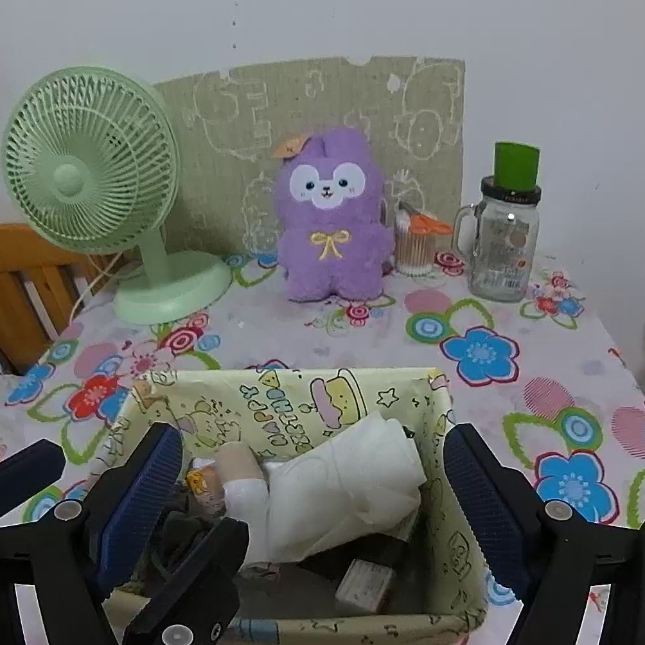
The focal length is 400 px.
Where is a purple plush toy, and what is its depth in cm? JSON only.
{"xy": [331, 224], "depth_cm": 43.9}
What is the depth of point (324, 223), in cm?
44.1
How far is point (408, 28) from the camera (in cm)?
38.9
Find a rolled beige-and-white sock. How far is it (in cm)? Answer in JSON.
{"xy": [234, 471], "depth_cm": 23.3}
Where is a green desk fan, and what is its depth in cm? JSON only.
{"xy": [90, 185], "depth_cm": 32.5}
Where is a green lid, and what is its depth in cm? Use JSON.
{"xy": [516, 166], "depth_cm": 35.3}
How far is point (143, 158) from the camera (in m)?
0.327
